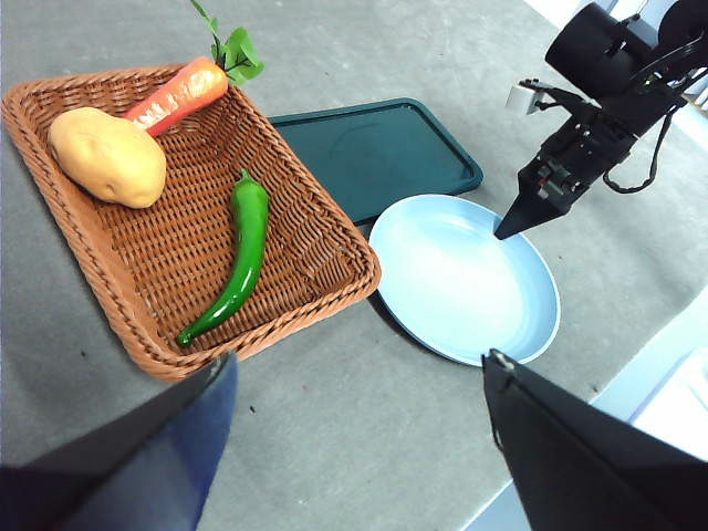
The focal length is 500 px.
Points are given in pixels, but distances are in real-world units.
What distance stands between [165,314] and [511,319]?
0.317 meters

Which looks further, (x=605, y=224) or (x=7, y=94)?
(x=605, y=224)

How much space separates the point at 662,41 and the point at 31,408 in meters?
0.508

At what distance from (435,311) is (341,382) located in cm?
12.2

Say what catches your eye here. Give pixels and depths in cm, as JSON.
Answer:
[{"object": "pepper", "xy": [238, 260], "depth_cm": 40.0}, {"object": "wicker basket", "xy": [322, 237], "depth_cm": 43.0}]

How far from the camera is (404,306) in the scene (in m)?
0.458

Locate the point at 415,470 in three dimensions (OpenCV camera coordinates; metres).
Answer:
(0.040, 0.153, 0.377)

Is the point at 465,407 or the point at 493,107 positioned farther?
the point at 493,107

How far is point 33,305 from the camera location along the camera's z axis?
1.185 ft

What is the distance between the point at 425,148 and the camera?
618mm

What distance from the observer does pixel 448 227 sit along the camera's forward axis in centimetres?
54.3

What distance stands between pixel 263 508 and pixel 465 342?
22.2 cm

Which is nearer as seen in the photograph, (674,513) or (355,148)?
(674,513)

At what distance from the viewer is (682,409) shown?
49.3cm

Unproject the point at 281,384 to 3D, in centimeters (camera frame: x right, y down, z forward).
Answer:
(-6.2, 9.0, 38.4)

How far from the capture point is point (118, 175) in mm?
381

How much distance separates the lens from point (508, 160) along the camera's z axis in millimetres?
665

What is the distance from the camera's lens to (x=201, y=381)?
0.110 m
